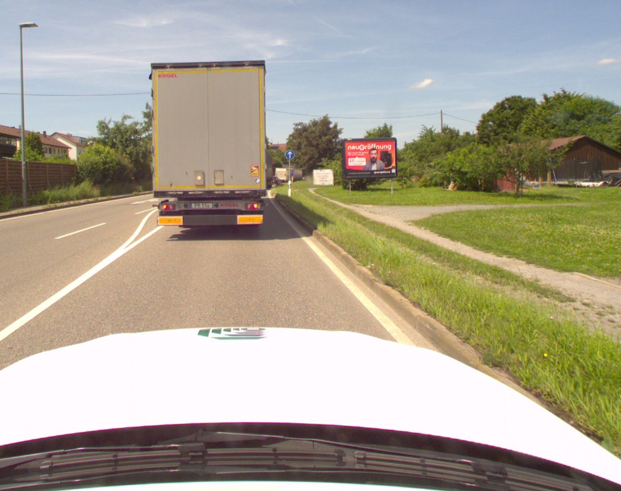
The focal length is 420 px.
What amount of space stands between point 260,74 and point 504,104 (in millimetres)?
70097

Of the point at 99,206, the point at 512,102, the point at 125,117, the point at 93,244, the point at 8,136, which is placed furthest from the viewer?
the point at 512,102

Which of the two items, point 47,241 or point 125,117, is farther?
point 125,117

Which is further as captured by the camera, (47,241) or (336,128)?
(336,128)

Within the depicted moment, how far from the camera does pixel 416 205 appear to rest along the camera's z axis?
24.9 metres

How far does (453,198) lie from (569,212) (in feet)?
31.2

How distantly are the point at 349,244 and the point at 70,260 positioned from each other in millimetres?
4926

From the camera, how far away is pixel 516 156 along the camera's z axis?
2826 centimetres

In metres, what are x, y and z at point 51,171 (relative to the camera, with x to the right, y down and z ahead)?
(-13.57, -3.62, 19.27)

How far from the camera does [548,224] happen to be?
13978 mm

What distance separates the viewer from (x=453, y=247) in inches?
425

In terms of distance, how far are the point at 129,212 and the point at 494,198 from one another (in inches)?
873

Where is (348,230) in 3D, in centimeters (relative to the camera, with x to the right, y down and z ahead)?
(74, -36, 956)

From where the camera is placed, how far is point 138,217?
45.1 ft

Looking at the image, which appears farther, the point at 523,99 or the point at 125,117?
the point at 523,99

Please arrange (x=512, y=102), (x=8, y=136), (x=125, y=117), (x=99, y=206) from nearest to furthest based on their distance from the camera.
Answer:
(x=99, y=206)
(x=125, y=117)
(x=8, y=136)
(x=512, y=102)

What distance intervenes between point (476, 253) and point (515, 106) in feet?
224

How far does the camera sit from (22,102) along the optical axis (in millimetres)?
15371

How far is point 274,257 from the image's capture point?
7.53 meters

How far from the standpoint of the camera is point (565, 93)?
194 ft

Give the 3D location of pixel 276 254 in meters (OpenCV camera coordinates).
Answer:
(-0.75, 0.16, 8.51)

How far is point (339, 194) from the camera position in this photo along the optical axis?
31.4 meters

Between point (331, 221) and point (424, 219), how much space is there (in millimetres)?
6419
